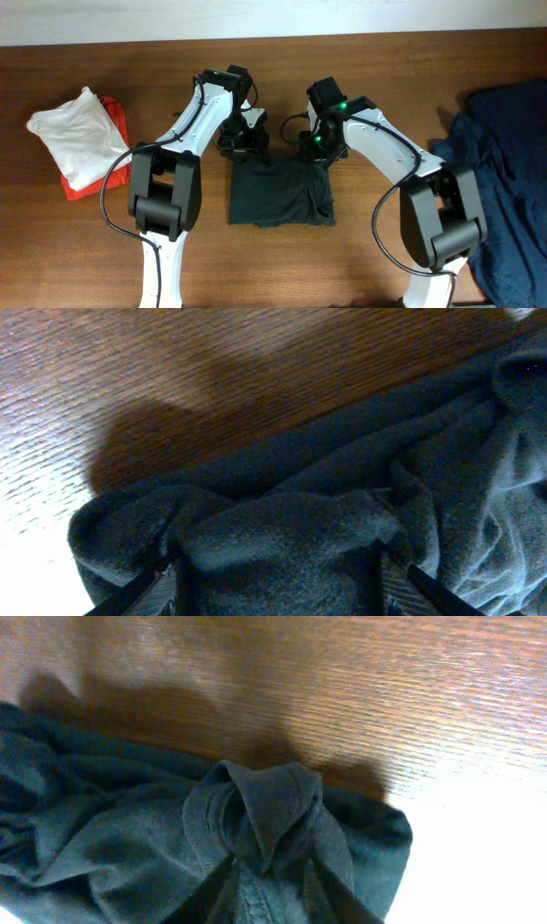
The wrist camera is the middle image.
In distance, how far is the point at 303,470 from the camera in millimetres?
104

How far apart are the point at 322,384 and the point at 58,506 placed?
100 millimetres

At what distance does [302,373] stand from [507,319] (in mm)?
92

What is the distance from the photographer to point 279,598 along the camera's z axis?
0.277 ft

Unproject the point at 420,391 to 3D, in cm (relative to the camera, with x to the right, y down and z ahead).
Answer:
(5.8, -2.7, 11.9)

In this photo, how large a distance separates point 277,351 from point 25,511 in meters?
0.097

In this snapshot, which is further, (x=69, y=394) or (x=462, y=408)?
(x=462, y=408)

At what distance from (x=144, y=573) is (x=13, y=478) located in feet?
0.183

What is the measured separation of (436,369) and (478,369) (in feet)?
0.051

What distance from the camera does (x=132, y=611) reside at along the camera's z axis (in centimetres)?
6.4

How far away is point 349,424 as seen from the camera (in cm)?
11.4

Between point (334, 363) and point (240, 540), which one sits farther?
point (334, 363)

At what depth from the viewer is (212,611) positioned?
0.088 meters

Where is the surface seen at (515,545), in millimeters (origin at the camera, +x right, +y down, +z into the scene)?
(85, 29, 105)

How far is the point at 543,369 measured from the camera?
104 mm

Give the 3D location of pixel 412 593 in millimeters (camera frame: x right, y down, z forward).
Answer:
(32, 30, 70)

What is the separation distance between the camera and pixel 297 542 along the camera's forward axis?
0.269ft

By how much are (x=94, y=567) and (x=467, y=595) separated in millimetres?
122

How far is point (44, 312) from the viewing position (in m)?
0.077

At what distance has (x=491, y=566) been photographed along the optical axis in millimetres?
103
